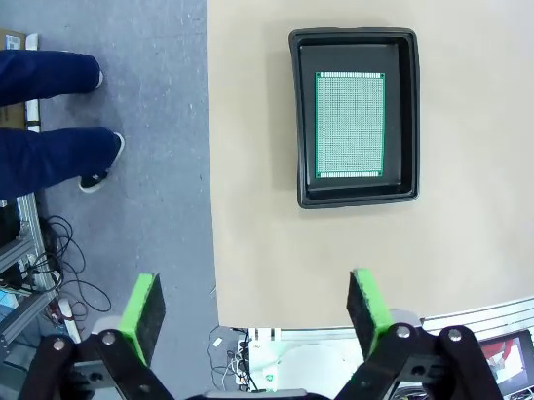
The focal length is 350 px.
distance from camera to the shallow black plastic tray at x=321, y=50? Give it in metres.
0.366
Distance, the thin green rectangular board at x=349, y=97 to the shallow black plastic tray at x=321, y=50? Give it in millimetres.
62
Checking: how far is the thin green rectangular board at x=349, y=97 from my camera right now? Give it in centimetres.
37.6
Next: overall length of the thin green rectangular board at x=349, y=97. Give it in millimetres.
119
